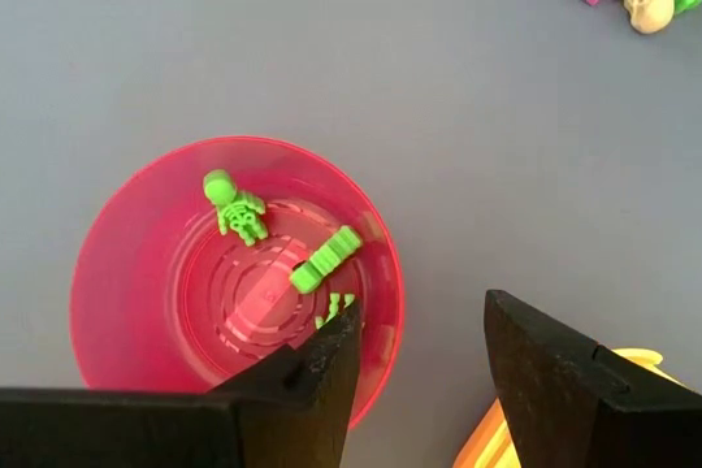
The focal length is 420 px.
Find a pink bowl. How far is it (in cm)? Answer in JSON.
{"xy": [190, 306], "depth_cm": 18.6}
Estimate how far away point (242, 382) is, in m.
0.061
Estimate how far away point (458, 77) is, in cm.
19.8
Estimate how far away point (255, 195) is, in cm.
17.8
